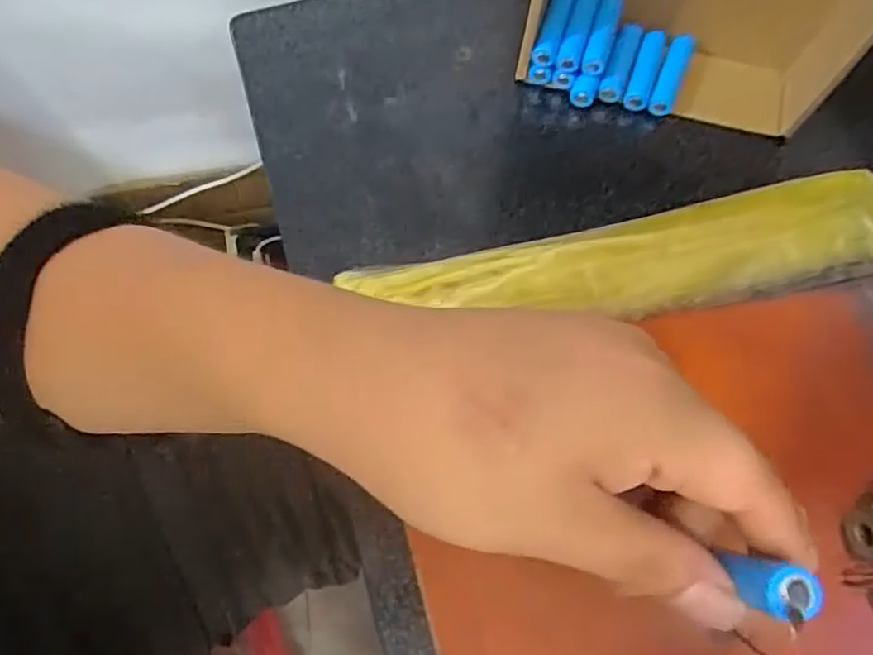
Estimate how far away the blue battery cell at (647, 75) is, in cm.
39.3
